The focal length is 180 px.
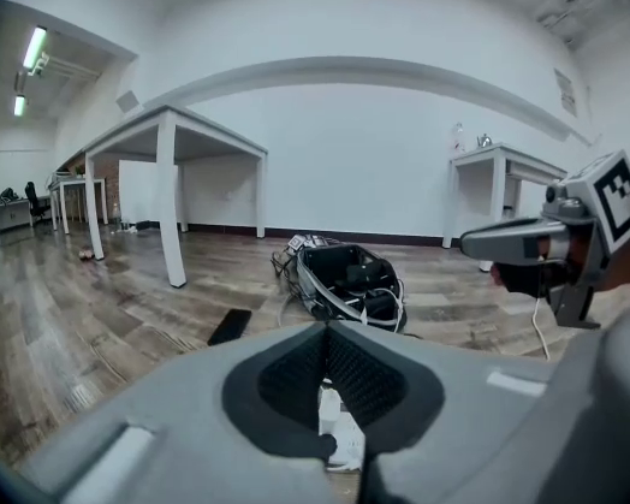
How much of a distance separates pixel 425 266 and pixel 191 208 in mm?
2124

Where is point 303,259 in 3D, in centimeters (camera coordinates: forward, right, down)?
(72.7, -4.6, 2.9)

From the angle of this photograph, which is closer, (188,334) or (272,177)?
(188,334)

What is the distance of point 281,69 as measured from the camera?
1.102 meters

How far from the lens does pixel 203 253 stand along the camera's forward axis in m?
1.148

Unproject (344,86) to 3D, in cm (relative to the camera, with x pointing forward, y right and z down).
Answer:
(111.6, 22.2, -134.2)

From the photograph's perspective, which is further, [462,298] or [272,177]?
[272,177]

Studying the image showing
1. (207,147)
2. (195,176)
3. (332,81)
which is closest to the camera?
(207,147)

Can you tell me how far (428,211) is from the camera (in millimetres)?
1322

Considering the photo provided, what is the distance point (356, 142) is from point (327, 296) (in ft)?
4.173

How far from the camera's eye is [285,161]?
1.388 m

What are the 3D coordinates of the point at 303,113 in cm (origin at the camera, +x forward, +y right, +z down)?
(124.1, -10.8, -112.4)

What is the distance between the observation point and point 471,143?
1.069 m

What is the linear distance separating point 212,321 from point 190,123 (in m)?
0.810

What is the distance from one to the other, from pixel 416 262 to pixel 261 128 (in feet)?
5.286

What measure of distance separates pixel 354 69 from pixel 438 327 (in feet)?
6.042

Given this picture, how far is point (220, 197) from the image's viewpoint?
157.4 centimetres

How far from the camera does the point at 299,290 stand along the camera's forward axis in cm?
66.4

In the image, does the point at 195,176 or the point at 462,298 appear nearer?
the point at 462,298

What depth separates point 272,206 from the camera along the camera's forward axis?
1524 mm

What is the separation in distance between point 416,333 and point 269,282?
62.4 centimetres

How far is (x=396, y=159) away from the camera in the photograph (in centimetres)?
124.1

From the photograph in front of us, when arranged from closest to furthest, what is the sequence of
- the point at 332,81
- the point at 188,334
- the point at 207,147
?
the point at 188,334, the point at 207,147, the point at 332,81
